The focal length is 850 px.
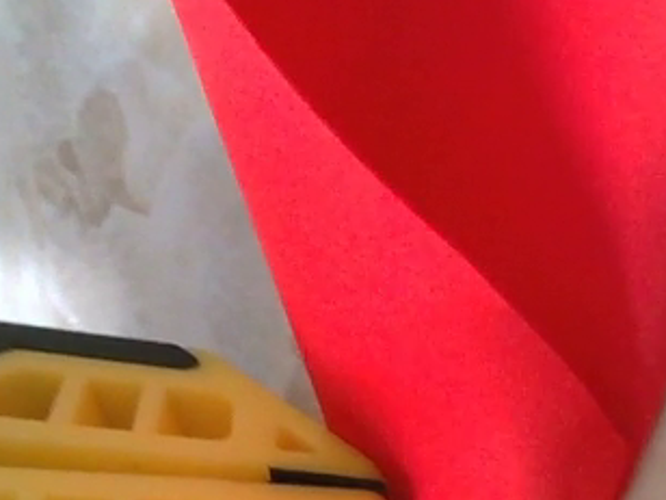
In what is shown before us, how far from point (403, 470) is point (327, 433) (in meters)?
0.013

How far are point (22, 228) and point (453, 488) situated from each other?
168mm

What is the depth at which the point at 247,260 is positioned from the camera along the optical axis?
144 mm

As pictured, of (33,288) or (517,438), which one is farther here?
(33,288)

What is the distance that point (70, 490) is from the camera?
0.104m

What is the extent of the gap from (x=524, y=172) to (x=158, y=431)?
61mm

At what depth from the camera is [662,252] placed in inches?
3.05

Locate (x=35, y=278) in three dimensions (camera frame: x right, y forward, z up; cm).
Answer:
(-7.9, 23.9, -0.8)

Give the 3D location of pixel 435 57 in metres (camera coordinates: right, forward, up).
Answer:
(0.012, 0.098, 0.022)

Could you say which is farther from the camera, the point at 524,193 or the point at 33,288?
the point at 33,288

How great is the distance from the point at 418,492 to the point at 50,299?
0.148m

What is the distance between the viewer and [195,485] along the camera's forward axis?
0.108 meters

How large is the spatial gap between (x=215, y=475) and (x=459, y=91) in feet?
0.193

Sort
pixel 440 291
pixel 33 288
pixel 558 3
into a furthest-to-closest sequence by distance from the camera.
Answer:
pixel 33 288 > pixel 440 291 > pixel 558 3

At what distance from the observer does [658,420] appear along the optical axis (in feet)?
0.269

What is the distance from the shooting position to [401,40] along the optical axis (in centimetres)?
10.2

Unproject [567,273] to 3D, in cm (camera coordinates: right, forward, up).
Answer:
(2.5, 8.7, -0.2)

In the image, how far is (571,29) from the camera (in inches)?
3.22

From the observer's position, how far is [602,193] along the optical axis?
0.082 m

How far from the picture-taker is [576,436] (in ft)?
0.296

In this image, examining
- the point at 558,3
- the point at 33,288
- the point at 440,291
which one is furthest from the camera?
the point at 33,288

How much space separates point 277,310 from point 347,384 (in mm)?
25
